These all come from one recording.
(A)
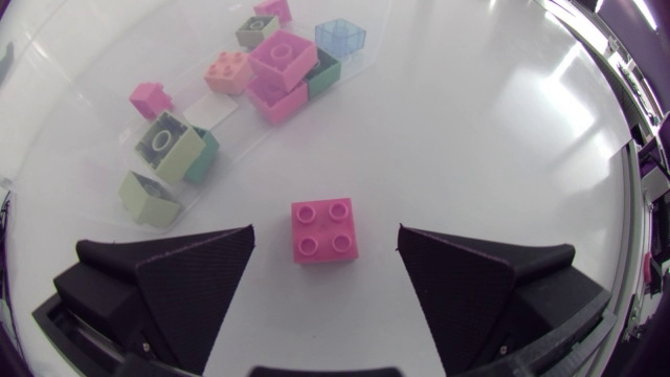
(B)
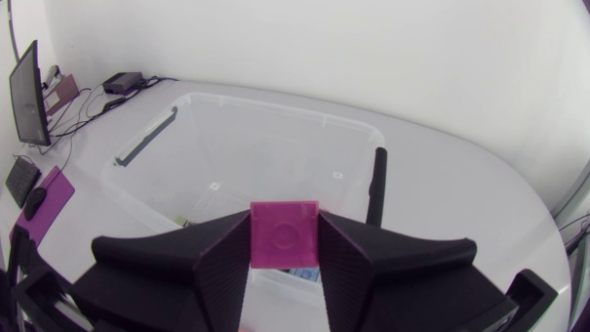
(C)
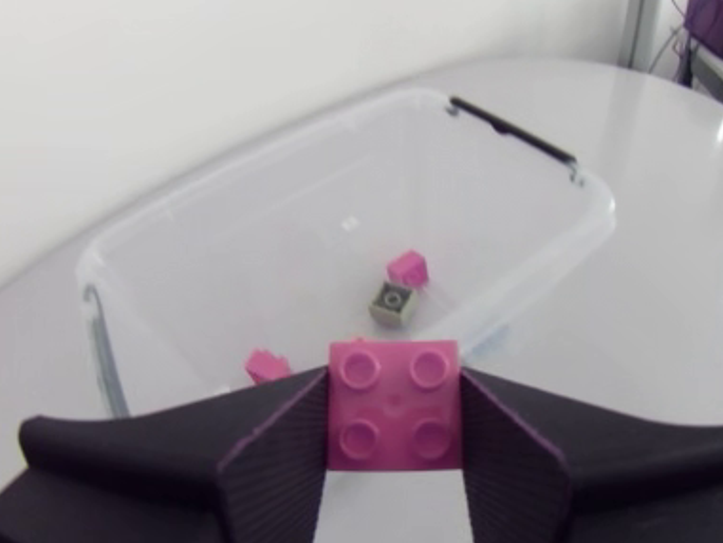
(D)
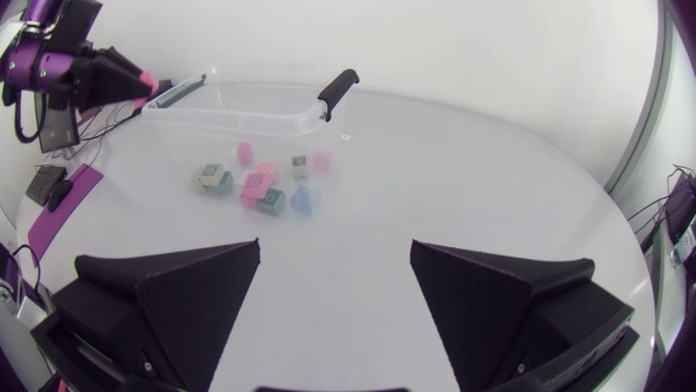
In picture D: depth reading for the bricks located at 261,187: 32.1cm.
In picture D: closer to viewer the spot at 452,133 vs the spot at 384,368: The spot at 384,368.
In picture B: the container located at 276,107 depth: 26.3cm.
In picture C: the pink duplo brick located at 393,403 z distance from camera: 10.0cm.
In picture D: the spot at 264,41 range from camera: 68.3cm.
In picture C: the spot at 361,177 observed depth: 32.9cm.
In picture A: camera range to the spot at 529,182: 13.8cm.
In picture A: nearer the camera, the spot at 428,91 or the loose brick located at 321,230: The loose brick located at 321,230.
